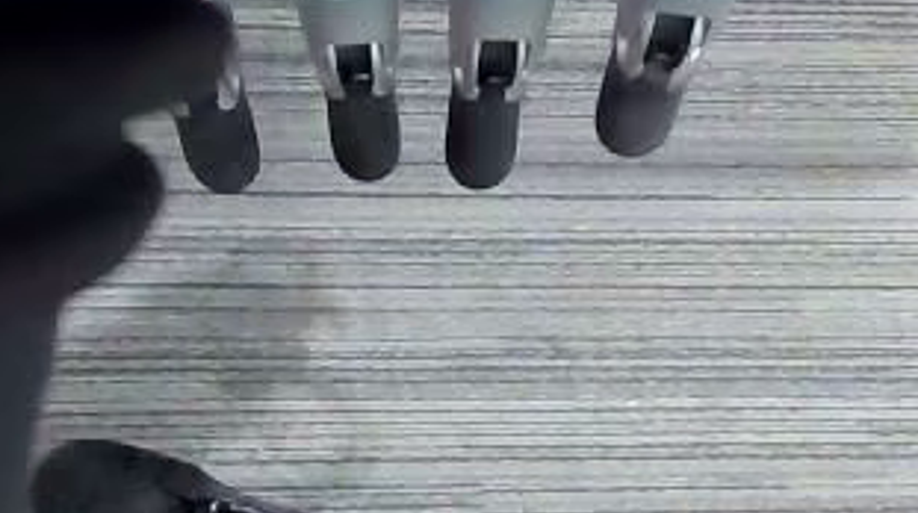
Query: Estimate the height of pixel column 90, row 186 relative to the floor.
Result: 51.7 centimetres
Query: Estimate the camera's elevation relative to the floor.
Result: 58.0 centimetres
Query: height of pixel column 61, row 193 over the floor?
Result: 51.9 centimetres
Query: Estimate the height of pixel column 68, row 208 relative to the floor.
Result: 51.7 centimetres
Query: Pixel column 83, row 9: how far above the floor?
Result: 52.8 centimetres
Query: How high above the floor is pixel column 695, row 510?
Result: 0.0 centimetres
